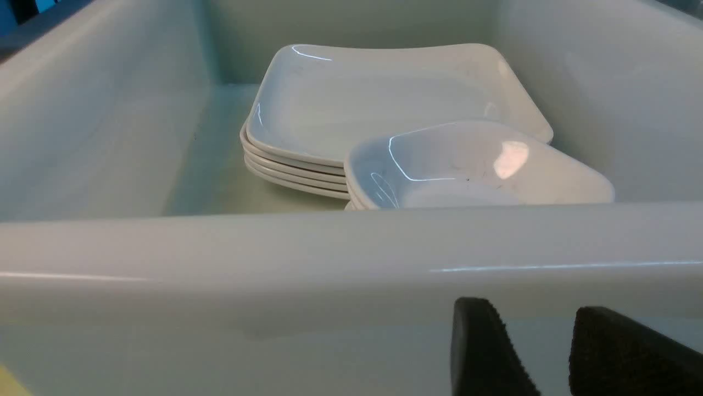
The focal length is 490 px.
Along the camera's viewing axis, the smooth tub near <329, 258> is 133 millimetres out.
The depth of point <593, 262> is 130 millimetres.
Point <458, 103> has a depth from the camera of 455 millimetres.
